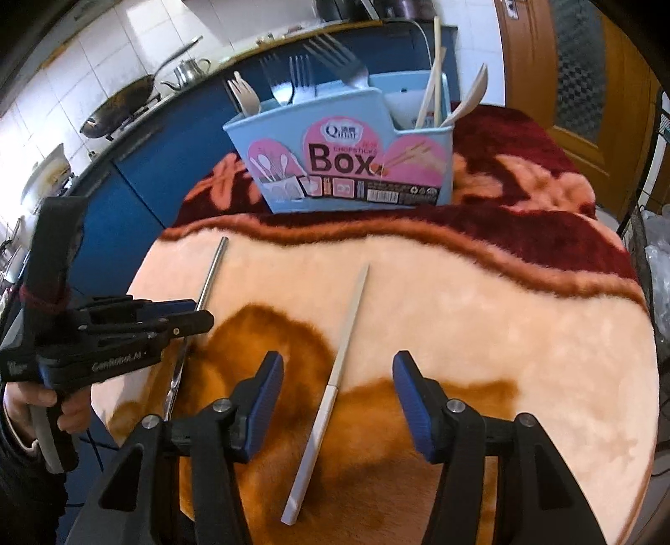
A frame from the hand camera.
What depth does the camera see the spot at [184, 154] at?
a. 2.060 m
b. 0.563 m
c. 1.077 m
b
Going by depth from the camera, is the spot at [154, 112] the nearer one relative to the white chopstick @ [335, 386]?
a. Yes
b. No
b
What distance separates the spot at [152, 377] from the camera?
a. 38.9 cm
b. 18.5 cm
b
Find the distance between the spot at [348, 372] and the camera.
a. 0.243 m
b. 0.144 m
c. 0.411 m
b
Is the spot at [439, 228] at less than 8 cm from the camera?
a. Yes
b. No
b
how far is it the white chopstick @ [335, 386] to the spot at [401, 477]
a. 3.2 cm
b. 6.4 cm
b
